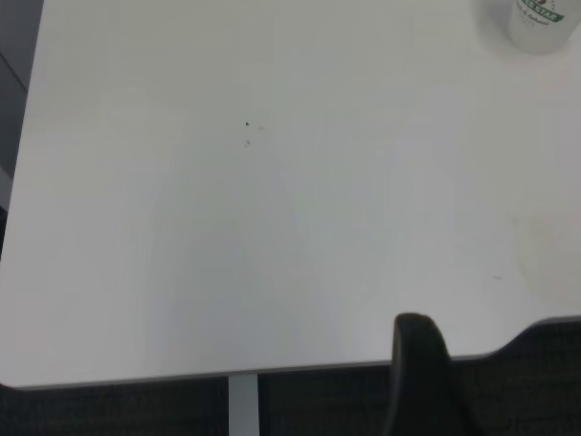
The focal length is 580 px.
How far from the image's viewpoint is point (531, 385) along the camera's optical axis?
4.143 feet

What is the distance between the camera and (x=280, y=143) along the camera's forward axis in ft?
1.82

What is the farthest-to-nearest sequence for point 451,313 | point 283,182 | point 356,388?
point 356,388
point 283,182
point 451,313

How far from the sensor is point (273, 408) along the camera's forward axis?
126.4cm

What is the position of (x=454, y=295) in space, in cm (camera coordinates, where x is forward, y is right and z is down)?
(48.0, 13.4, 6.4)

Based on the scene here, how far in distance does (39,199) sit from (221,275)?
189 mm

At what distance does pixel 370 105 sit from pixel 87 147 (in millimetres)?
275

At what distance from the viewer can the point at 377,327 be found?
0.47m

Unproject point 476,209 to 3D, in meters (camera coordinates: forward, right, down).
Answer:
(0.512, 0.162, -0.007)

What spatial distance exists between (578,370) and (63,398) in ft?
3.71

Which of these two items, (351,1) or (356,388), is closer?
(351,1)

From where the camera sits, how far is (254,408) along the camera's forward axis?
1256mm

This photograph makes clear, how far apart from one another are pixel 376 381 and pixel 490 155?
85.0 cm

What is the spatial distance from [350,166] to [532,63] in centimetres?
21.0

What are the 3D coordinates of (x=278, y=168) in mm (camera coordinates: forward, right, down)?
(544, -12, -46)

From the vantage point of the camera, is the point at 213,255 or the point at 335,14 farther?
the point at 335,14

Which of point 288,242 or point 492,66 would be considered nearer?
point 288,242

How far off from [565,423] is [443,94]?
3.161 feet

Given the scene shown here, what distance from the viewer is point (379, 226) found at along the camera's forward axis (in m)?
0.51

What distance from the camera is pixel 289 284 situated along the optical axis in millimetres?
495

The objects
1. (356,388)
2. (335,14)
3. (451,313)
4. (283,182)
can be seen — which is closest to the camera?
(451,313)

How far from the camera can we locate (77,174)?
0.56 m

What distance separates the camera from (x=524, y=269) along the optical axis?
1.595 feet
